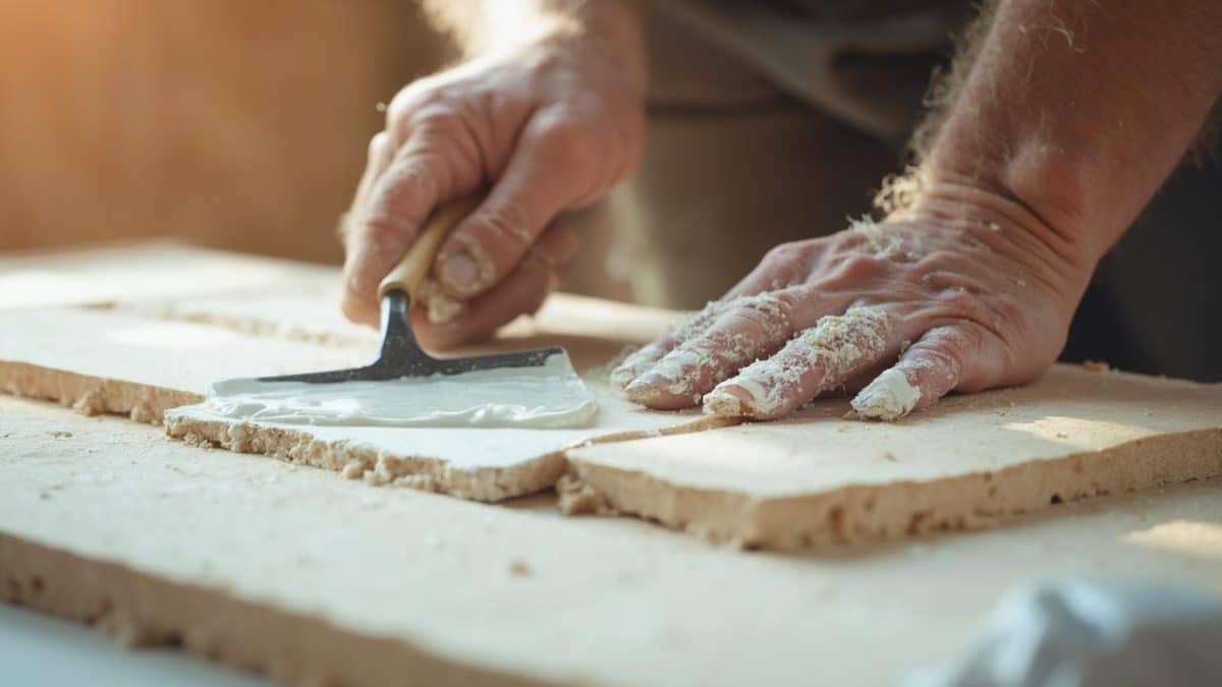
Query: Work out how far the putty knife at [399, 323] is from the camera's viewpoint. Report lengths in meters. A rough figure will do. Digits only.
Result: 0.69
Query: Tell me how far into the scene the point at [838, 365] sits, measured from the camera. Report lengths in meters. A rough figure will do. Digits only.
Result: 0.63
Query: camera to the point at [379, 586] distance pls
Report lengths in meters. A rough figure will do. Digits only.
Result: 0.50
Query: Is the point at [612, 504] less than 0.9 m away from where the picture was taken? Write 1 for yes and 0 for no.
Result: 1
Query: The point at [475, 83]: less than 2 m from camera? Write 1 for yes and 0 for no.
Result: 1
